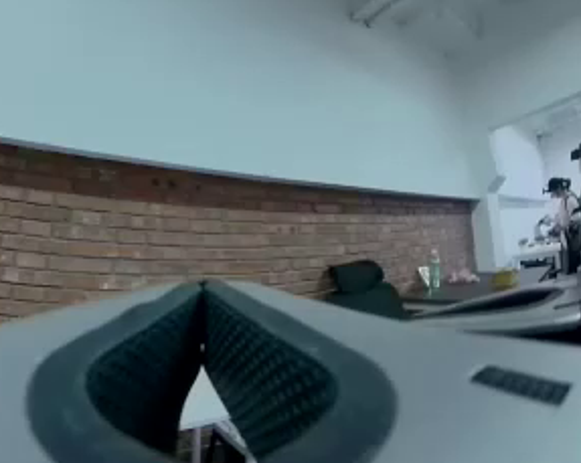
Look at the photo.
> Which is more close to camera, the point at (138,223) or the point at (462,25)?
point at (138,223)
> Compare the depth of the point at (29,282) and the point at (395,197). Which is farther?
point at (395,197)
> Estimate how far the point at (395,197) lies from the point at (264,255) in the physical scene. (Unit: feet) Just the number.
4
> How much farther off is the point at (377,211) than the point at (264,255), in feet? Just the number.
2
